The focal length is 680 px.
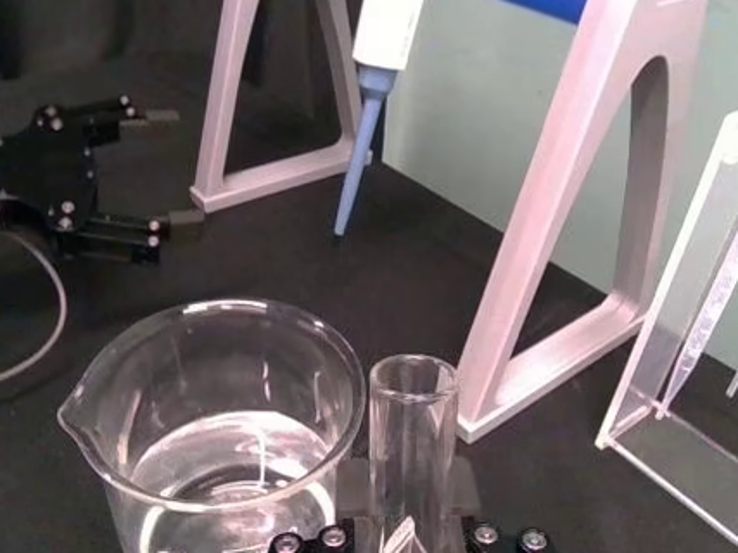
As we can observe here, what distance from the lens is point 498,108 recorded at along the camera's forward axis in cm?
91.3

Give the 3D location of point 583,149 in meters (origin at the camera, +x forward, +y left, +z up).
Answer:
(0.292, -0.091, 0.054)

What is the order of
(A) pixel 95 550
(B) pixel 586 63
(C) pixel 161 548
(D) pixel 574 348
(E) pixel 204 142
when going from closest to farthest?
(C) pixel 161 548 → (B) pixel 586 63 → (A) pixel 95 550 → (D) pixel 574 348 → (E) pixel 204 142

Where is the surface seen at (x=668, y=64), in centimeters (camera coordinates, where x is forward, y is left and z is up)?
(30.0, -13.1, 9.3)

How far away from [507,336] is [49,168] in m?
0.250

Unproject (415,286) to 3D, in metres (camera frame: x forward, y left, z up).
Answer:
(0.494, -0.033, -0.007)

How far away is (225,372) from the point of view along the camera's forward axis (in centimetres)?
28.3

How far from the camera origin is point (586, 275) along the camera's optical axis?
927 millimetres

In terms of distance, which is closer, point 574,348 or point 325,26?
point 574,348

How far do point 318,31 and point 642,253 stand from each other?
0.645m

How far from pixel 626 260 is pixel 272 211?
0.896ft

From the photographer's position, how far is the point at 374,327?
1.497ft

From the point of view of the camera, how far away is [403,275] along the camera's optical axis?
502 millimetres

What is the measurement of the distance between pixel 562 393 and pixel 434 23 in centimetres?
67.4

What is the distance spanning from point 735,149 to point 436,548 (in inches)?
7.90

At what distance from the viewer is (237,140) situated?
0.645 meters

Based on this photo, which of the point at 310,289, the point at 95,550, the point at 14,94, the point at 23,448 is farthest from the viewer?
the point at 14,94

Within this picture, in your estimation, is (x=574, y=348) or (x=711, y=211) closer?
(x=711, y=211)

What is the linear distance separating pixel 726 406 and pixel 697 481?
0.207ft

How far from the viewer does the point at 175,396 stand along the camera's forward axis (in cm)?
27.5

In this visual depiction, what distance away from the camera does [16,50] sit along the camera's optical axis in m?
0.711

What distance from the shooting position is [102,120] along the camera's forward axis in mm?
382

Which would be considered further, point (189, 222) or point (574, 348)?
point (574, 348)
